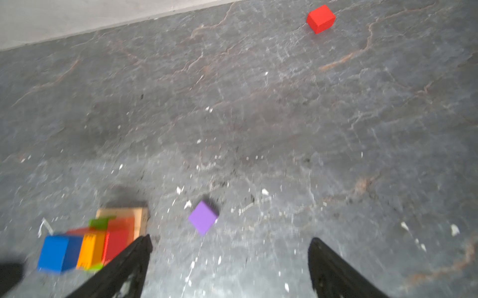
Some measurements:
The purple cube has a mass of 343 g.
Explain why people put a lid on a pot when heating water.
A lid keeps heat and steam in, so the water boils sooner.

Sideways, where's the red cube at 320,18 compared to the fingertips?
5.9 inches right

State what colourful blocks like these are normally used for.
They are normally used for stacking, building or sorting in play.

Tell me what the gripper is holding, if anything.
The gripper doesn't appear to be holding anything.

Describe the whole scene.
A dark grey surface with pale and brownish veins has a purple cube near the middle and a red cube off by itself towards the top right. At the lower left is a cluster of colourful blocks, including blue, orange, red and green ones. Two dark gripper fingers reach in from the bottom edge, and rows of small light reflections dot the surface.

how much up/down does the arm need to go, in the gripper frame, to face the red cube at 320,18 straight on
5.6 inches up

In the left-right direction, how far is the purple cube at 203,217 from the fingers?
1.2 inches left

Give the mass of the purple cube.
The purple cube has a mass of 343 g.

